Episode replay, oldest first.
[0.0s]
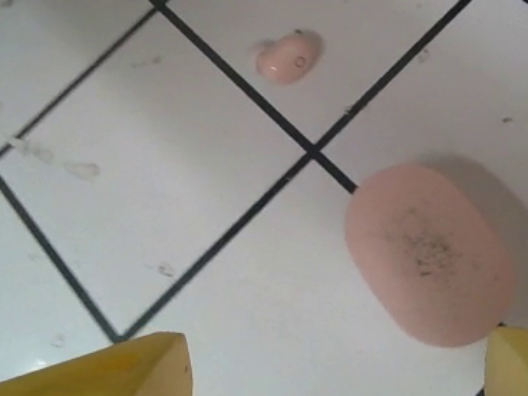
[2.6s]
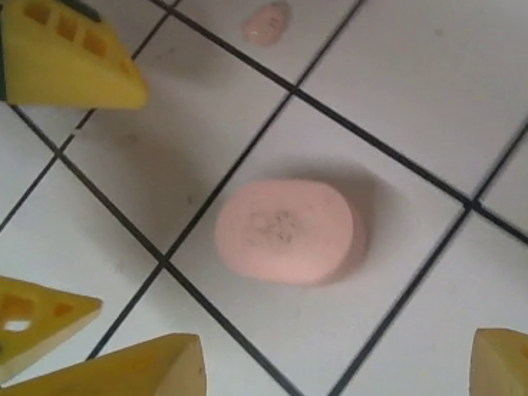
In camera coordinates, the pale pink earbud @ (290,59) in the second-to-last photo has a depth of 8.5 inches.
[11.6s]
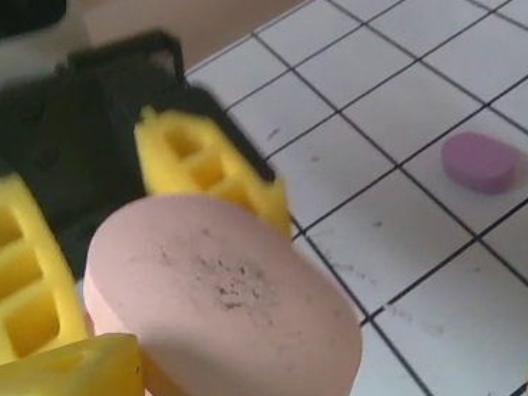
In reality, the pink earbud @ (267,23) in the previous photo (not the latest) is 0.7 inches wide.
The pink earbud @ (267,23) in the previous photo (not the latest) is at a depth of 10.9 inches.
